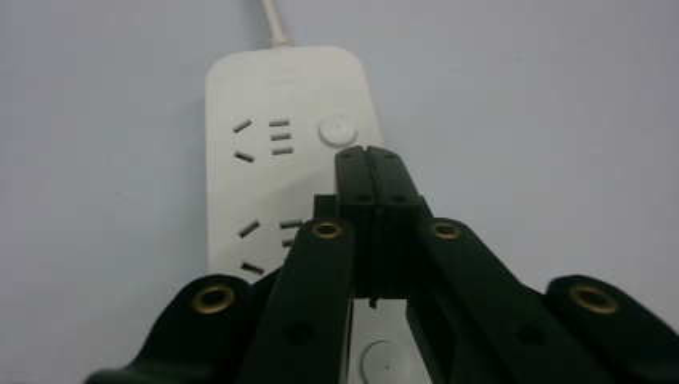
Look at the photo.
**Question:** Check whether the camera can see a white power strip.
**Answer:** Yes.

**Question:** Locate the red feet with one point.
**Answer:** This photo doesn't show any red feet.

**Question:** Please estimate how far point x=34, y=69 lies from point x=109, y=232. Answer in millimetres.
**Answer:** The distance is about 108 millimetres.

